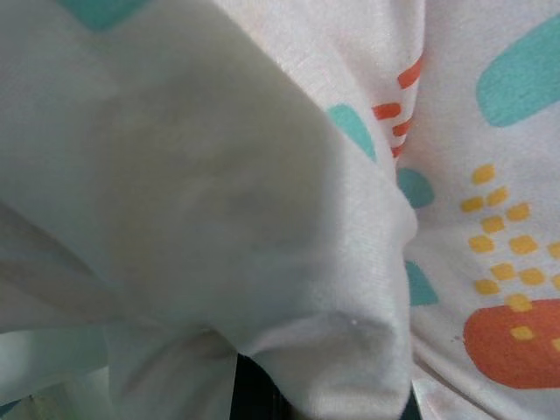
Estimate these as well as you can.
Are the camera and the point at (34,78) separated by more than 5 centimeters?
yes
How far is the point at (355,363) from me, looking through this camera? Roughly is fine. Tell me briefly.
Roughly 6 centimeters.
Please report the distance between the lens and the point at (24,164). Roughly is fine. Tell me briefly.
It's roughly 7 centimeters from the lens.
